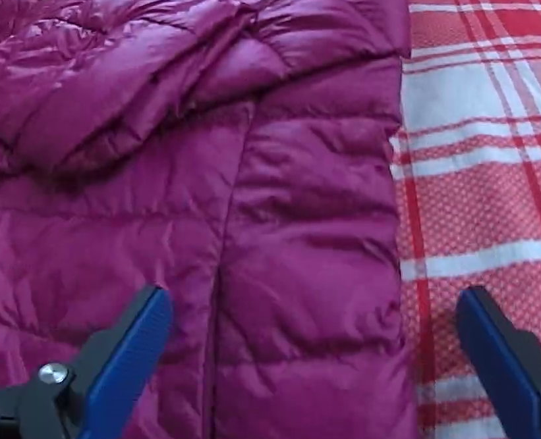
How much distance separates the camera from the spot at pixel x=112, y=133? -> 135 millimeters
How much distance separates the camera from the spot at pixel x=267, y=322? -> 104 millimeters
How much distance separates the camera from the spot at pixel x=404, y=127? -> 148 millimeters
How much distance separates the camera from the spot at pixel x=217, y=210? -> 127 millimeters
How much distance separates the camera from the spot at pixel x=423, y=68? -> 164 millimeters
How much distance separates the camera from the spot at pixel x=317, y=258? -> 110 millimeters
